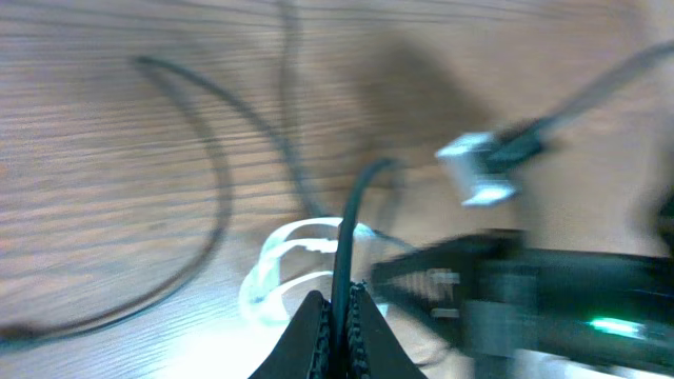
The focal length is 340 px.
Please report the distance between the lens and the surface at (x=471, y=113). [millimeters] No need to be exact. 432 mm.
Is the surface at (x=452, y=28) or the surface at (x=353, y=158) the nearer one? The surface at (x=353, y=158).
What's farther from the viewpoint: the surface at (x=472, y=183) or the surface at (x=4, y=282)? The surface at (x=4, y=282).
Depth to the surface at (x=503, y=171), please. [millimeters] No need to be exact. 186 mm.
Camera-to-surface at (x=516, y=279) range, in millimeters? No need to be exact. 168 mm.
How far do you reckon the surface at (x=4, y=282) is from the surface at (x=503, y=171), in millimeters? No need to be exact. 332 mm.
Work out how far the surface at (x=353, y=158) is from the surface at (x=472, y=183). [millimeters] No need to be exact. 176 mm.
